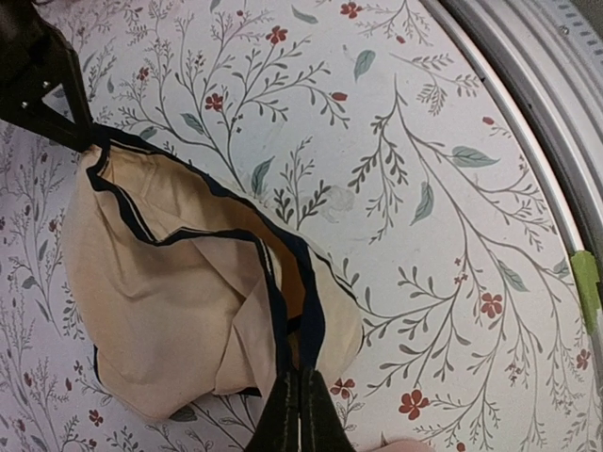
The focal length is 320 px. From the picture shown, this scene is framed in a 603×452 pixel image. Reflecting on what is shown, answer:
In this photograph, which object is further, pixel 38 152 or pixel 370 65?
pixel 38 152

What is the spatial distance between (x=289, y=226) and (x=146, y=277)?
0.101 m

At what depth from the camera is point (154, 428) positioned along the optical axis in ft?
0.624

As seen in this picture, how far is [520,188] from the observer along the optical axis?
0.576 feet

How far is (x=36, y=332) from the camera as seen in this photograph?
222 millimetres

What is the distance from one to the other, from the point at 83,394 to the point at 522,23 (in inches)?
19.30

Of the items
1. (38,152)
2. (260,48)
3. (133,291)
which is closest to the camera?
(133,291)

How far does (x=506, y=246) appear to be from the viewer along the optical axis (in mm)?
172

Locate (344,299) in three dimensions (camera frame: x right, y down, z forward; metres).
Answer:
(0.023, 0.040, 0.159)

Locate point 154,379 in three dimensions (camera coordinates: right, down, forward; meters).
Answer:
(-0.095, 0.104, 0.180)

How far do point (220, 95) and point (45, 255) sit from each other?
8.45 inches

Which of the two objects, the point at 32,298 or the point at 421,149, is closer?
the point at 421,149

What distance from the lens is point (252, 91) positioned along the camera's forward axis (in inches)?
8.58

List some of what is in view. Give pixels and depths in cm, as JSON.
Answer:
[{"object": "cloth", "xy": [170, 311], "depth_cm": 18.4}]

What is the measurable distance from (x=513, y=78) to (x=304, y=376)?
25.0 centimetres

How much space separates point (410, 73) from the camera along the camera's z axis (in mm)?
200

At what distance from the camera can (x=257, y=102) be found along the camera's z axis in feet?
0.707

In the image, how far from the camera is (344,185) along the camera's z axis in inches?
7.71
